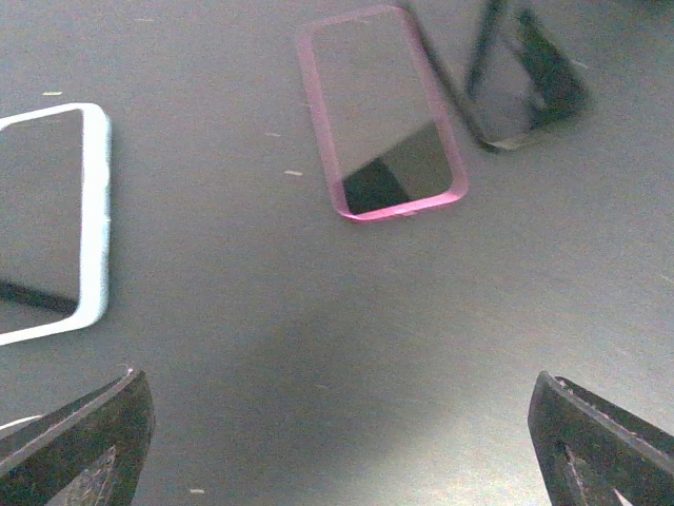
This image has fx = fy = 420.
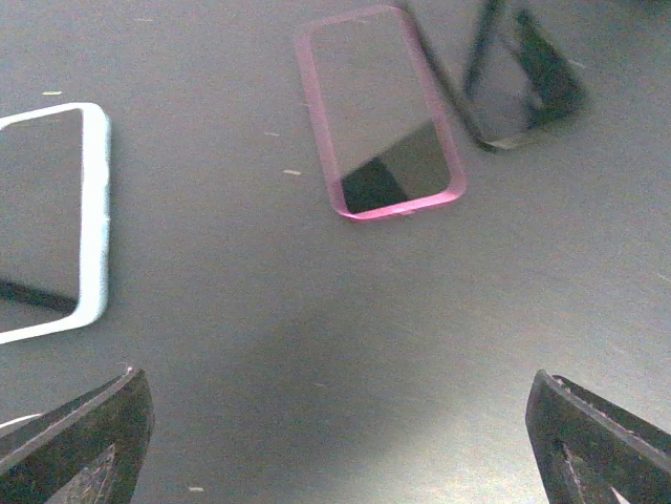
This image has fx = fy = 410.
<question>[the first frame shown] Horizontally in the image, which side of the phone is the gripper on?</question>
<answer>Right</answer>
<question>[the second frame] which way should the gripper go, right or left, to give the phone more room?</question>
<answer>Right</answer>
